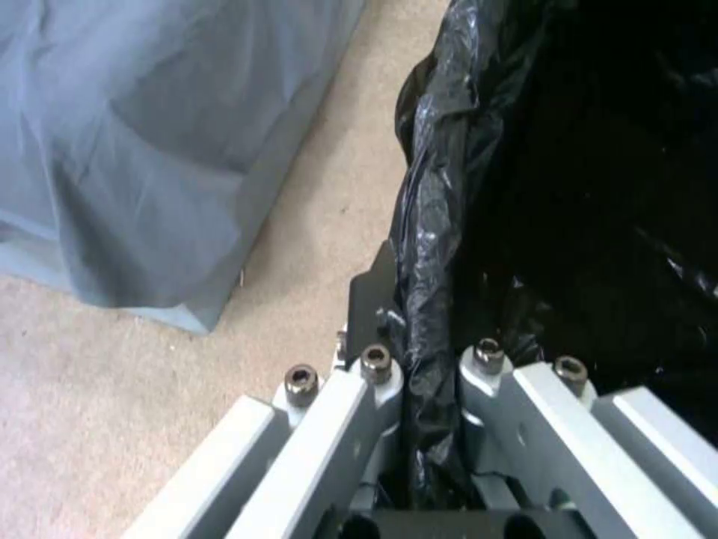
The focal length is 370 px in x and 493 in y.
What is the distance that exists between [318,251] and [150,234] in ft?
0.773

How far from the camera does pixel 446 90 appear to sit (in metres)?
0.112

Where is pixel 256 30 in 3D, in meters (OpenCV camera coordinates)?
(-0.135, -0.233, 0.468)

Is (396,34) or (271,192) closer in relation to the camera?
(271,192)

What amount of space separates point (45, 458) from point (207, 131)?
427 mm

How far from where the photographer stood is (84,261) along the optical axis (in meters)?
0.345

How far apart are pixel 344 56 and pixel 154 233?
55.1 centimetres

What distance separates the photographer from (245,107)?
0.463 meters

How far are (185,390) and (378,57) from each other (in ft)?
1.897

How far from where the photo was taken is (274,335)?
499mm

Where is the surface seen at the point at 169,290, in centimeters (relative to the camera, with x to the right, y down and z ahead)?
(-21.3, 1.4, 40.6)

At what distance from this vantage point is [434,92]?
11.3cm

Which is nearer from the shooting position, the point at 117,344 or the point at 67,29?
the point at 67,29

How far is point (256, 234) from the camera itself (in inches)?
23.81

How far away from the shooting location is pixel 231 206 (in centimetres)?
39.6

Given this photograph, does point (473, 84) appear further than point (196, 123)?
No

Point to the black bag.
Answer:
[441, 224]

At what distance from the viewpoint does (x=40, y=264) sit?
1.883 feet
